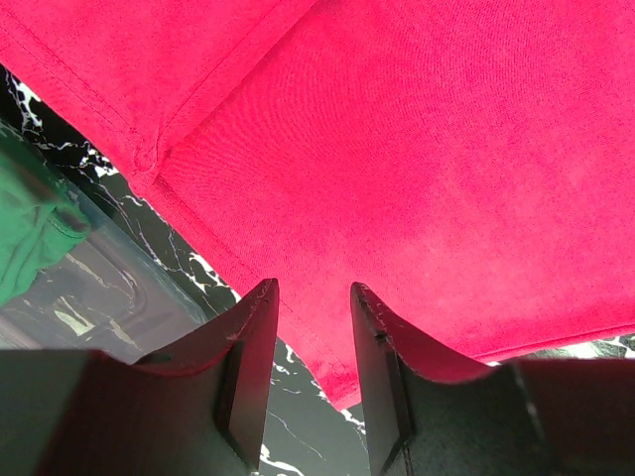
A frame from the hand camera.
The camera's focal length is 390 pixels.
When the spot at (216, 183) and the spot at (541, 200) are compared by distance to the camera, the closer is the spot at (541, 200).
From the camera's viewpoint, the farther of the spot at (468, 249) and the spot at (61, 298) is the spot at (61, 298).
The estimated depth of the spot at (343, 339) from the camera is 220 millimeters.
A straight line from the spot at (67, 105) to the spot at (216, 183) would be 72 millimeters long.
